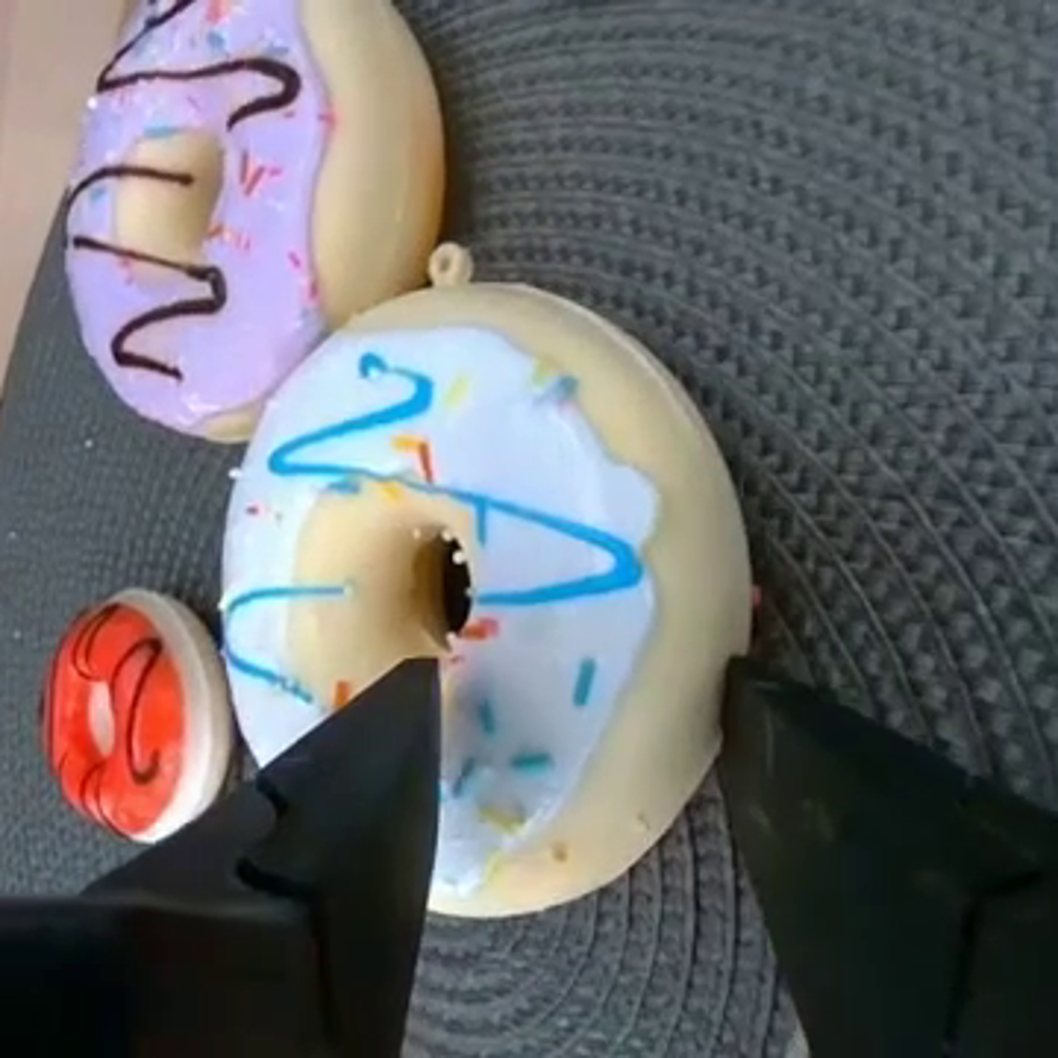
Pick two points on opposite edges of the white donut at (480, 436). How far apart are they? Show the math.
Physical size ≈ 7.8 cm
Edges: (274, 400), (703, 771)
Size in pixels = √((703 − 274)² + (771 − 400)²) = 567 px
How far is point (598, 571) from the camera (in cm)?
10.6
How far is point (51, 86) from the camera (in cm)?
25.1
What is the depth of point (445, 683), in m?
0.118
